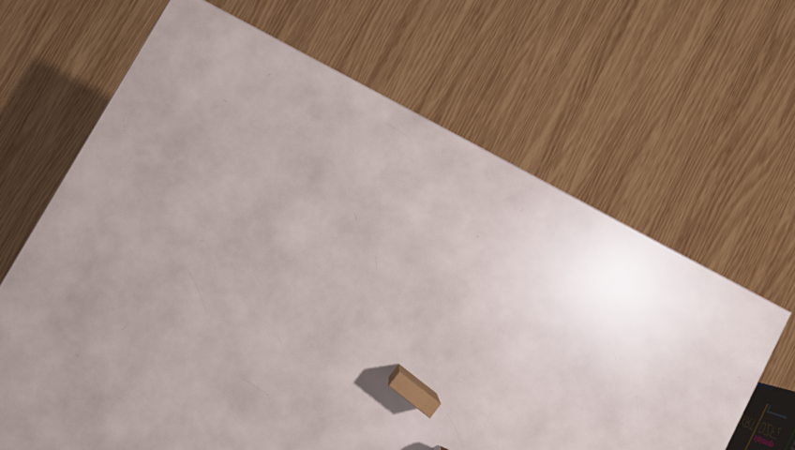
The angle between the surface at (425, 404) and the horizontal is 0 degrees.
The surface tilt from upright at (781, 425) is 0 degrees.
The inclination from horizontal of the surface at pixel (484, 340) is 0 degrees.
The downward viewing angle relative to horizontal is 85 degrees.
